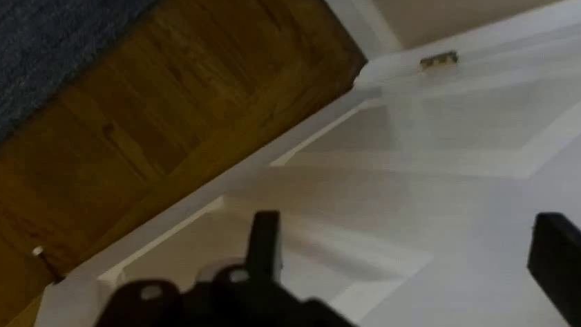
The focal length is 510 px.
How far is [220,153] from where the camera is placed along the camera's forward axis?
1.19m

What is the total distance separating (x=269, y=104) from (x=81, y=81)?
1.351 ft

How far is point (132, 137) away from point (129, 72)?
13.6 centimetres

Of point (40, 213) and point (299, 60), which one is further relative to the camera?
point (299, 60)

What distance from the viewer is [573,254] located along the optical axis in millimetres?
134

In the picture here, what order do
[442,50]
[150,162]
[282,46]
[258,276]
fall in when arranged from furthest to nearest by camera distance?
[282,46], [150,162], [442,50], [258,276]

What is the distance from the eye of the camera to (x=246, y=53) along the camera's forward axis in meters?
1.21

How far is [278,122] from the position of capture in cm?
124.4

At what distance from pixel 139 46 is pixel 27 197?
1.254 feet

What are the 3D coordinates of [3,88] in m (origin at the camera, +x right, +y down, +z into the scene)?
(-0.550, -0.143, 1.012)

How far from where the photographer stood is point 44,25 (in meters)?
1.04

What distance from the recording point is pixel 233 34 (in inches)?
47.15

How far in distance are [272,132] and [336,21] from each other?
0.34m

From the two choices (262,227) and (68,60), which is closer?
(262,227)

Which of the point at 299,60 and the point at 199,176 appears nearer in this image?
the point at 199,176

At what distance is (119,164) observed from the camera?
110.1 centimetres

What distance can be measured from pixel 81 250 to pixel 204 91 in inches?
17.02

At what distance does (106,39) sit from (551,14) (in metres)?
0.84

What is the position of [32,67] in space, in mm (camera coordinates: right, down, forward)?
(-503, -186, 1031)

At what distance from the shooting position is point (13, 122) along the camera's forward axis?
1019mm

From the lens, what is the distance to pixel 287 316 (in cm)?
9.4

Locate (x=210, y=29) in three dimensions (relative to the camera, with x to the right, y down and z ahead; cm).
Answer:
(-18.0, -30.2, 117.6)

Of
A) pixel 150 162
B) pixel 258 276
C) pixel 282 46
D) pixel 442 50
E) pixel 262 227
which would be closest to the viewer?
pixel 258 276
